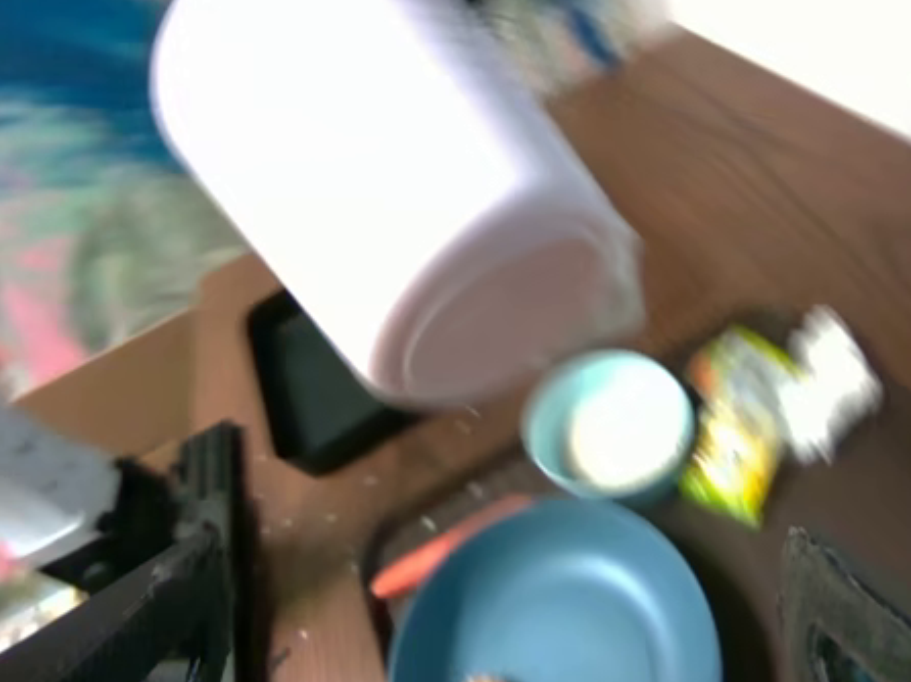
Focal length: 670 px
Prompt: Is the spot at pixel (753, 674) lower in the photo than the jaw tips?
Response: Yes.

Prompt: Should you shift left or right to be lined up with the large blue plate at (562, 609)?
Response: For the large blue plate at (562, 609), it's right.

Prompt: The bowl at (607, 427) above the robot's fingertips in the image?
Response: Yes.

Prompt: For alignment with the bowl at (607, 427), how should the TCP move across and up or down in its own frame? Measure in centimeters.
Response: The alignment correction needed for the bowl at (607, 427) in gripper coordinates is 7.6 centimeters to the right and 21.0 centimeters down.

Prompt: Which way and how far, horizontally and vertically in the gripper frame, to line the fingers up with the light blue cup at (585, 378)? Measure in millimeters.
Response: Shift 59 millimeters to the right and 176 millimeters down.

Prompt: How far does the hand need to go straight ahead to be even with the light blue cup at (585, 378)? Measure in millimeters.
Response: 400 millimeters in the pointing direction.

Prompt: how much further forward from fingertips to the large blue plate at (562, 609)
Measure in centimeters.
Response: 26.3 centimeters forward.

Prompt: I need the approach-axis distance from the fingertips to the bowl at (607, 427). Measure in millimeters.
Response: 381 millimeters or so.

